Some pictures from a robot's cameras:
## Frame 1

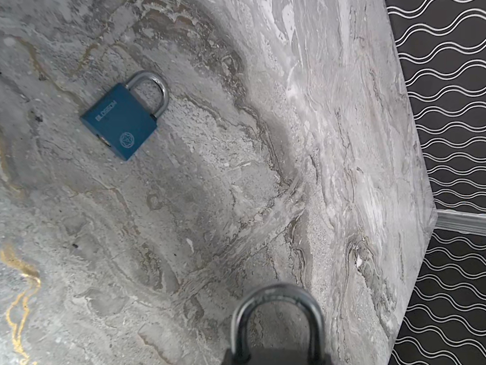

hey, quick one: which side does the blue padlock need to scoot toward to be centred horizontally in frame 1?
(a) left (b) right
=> b
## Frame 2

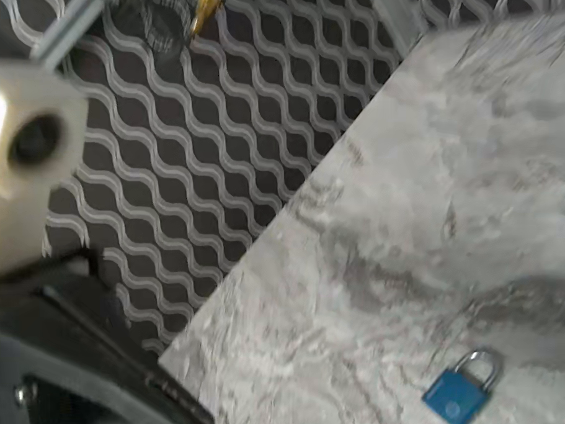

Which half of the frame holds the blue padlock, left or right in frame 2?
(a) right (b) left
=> a
